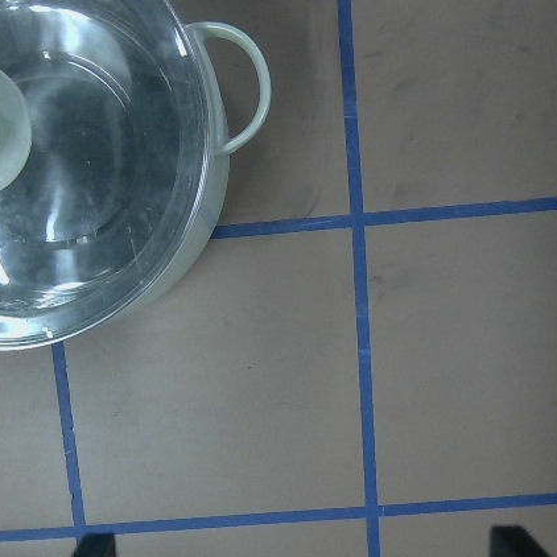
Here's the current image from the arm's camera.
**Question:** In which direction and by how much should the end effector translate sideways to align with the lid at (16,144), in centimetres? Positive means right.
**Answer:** -13.1

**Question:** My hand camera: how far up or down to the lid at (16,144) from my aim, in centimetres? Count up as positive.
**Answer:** 13.1

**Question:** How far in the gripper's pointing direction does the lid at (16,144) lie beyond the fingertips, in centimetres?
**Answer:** 15.9

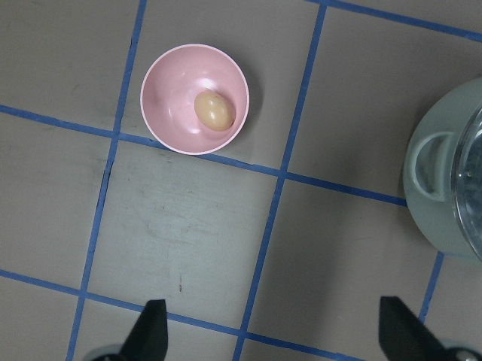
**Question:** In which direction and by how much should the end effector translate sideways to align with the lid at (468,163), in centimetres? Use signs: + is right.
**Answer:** 22.1

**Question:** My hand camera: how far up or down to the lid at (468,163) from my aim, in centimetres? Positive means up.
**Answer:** 5.5

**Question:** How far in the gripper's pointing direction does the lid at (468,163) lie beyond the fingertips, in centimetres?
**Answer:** 20.7

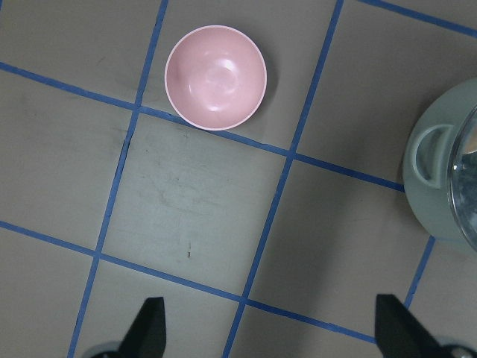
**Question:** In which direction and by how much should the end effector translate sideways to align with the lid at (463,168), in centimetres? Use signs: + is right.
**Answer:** 24.1

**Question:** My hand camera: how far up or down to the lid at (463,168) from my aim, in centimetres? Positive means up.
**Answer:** 4.6

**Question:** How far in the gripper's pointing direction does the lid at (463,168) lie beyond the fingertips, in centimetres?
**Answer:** 23.6

